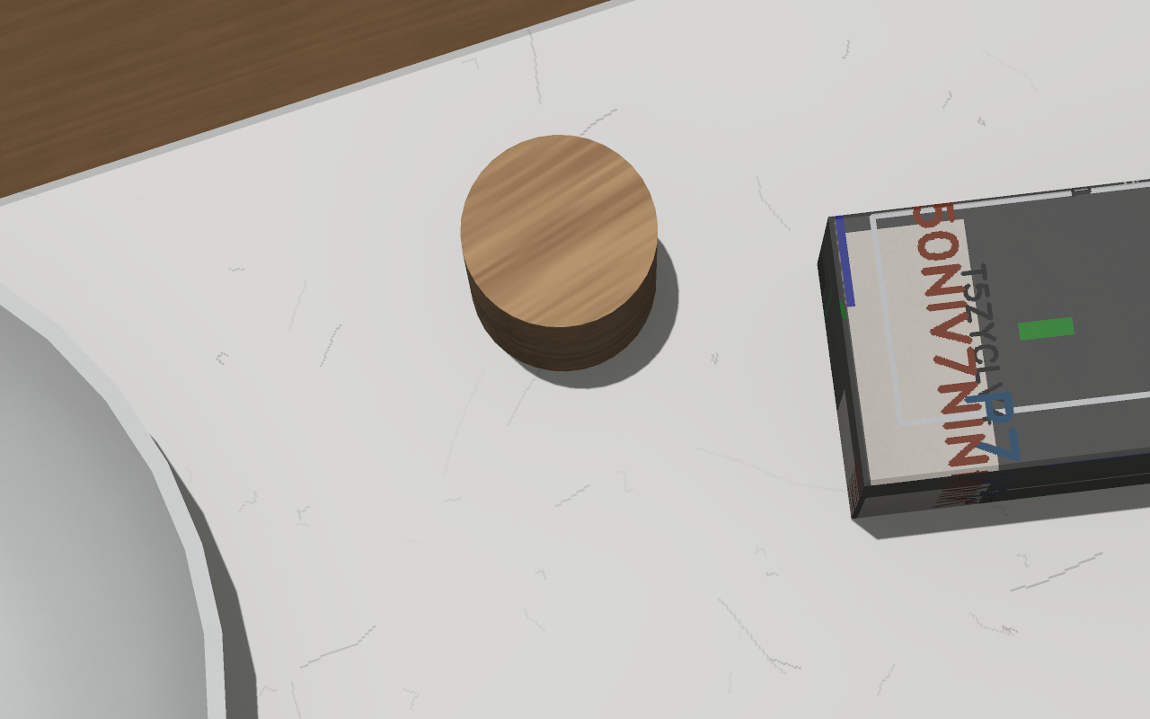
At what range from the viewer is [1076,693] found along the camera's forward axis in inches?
23.96

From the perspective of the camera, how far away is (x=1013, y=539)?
0.614 m

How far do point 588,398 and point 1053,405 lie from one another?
0.086 m

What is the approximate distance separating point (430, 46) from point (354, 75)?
0.102 ft

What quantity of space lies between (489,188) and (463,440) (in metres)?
0.053

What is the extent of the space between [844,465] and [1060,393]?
48mm

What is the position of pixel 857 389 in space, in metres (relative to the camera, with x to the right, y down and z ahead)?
(0.047, 0.005, 0.581)

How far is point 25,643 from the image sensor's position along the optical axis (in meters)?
0.608

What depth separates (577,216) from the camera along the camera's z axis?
58.7cm

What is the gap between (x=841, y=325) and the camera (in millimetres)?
587

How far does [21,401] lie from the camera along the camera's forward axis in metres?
0.600

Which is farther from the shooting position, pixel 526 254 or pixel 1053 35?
pixel 1053 35

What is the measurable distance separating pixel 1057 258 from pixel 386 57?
0.777 meters

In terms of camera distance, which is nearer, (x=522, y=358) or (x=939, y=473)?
(x=939, y=473)

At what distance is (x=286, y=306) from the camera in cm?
62.4

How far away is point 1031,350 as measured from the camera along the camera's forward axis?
1.910ft

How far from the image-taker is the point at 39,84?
134.0 centimetres

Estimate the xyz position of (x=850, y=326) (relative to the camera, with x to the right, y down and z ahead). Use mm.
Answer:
(46, -5, 583)

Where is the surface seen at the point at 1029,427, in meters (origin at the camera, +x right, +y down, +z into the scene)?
(0.075, 0.011, 0.580)

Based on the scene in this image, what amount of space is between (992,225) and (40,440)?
0.541 feet

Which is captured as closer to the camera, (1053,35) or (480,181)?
(480,181)
